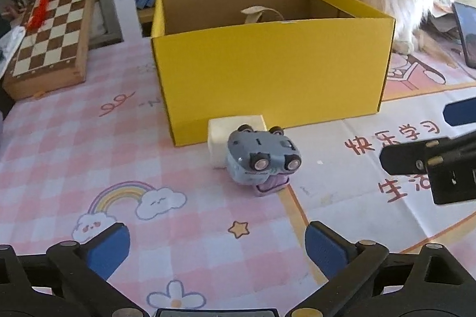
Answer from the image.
Scanning the photo from its left edge to its right, does the centre come before or after the cardboard box seen at (319, 66)? -> Before
To slide the cardboard box seen at (319, 66) away from the centre of the photo, which side of it should I push, left or right? -> Left
